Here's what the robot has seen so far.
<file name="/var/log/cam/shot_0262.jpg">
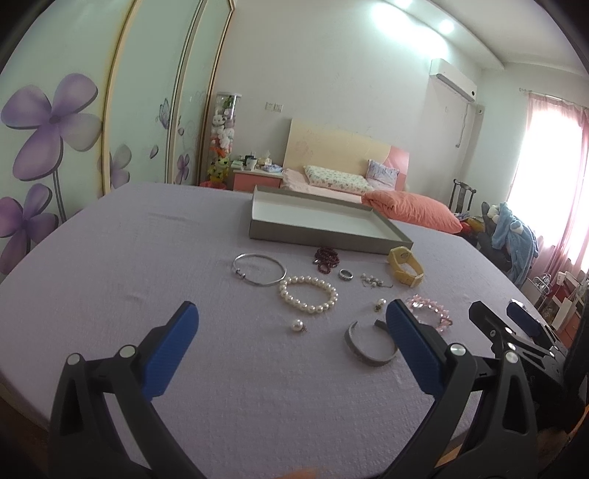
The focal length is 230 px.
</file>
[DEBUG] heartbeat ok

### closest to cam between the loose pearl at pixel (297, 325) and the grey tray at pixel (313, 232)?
the loose pearl

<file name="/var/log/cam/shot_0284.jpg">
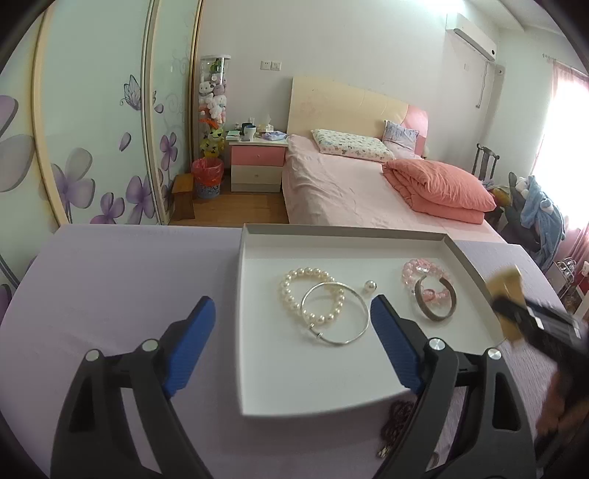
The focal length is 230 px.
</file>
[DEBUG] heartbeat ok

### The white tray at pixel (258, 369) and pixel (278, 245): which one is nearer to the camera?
the white tray at pixel (258, 369)

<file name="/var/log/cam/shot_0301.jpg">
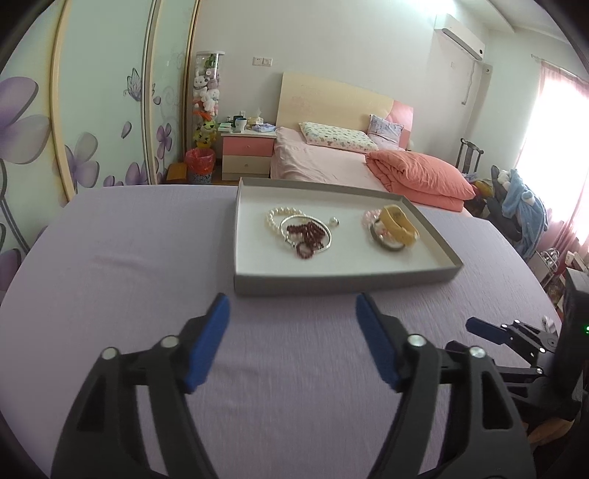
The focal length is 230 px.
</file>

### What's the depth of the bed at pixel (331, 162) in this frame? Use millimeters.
1463 mm

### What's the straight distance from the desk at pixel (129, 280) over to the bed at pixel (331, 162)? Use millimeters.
1453 mm

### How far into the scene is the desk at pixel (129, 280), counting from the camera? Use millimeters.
204 mm

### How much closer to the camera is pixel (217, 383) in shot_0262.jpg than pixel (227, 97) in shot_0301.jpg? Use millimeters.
1589 mm

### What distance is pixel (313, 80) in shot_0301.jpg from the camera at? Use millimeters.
1720 mm

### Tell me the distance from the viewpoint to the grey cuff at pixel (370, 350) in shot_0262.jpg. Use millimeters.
215 mm

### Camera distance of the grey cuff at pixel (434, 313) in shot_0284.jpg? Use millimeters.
226 mm

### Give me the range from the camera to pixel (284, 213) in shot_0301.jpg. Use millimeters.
350 mm

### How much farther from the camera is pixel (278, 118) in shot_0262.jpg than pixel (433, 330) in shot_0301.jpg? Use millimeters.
1897 mm

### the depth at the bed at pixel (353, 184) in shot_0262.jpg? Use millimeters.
2030 mm

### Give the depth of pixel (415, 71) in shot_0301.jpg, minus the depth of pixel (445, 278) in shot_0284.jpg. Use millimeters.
1456 mm

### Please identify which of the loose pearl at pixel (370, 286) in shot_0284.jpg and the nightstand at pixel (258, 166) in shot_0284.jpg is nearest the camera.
the loose pearl

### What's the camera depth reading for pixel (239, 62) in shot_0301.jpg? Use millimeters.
1538 mm

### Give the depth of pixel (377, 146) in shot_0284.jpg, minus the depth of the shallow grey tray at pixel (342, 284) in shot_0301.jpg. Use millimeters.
1504 mm

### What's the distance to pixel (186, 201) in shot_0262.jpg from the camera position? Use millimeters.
456 mm

